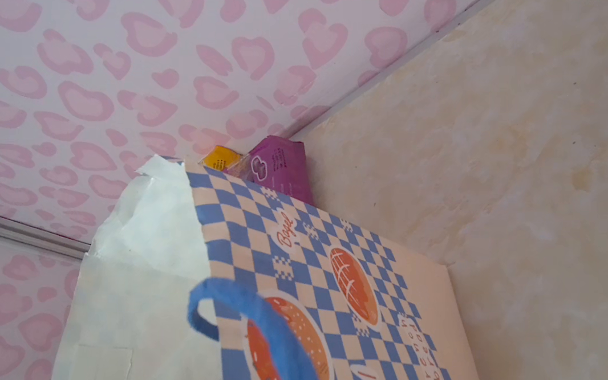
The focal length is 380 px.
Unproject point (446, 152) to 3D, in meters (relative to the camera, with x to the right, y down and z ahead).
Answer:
(0.160, -0.037, 0.425)

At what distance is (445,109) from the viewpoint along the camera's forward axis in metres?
0.449

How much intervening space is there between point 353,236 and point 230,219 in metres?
0.102

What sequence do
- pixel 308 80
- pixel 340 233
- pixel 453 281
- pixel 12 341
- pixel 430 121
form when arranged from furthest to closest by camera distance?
1. pixel 12 341
2. pixel 308 80
3. pixel 430 121
4. pixel 453 281
5. pixel 340 233

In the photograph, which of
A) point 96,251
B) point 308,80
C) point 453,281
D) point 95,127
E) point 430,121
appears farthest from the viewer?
point 95,127

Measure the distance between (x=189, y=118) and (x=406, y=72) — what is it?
0.340 m

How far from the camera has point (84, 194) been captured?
76.7 centimetres

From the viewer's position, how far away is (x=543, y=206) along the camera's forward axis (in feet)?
1.095

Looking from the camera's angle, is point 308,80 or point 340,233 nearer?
point 340,233

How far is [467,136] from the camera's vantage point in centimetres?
41.6

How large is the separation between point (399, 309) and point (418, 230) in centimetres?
18.3

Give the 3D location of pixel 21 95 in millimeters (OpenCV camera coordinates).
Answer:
(-408, -125, 592)

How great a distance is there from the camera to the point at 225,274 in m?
0.150

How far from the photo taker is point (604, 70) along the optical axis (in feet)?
1.137

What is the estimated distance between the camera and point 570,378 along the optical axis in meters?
0.269

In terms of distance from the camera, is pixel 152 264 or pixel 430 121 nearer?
pixel 152 264

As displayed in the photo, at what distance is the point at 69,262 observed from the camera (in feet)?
2.917

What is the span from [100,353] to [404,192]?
1.096ft

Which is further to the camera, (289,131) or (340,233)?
(289,131)

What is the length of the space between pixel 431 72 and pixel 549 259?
26.1cm

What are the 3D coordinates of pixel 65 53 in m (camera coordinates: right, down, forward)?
(-0.314, -0.166, 0.545)

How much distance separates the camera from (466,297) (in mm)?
347

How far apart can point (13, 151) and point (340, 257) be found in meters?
0.684
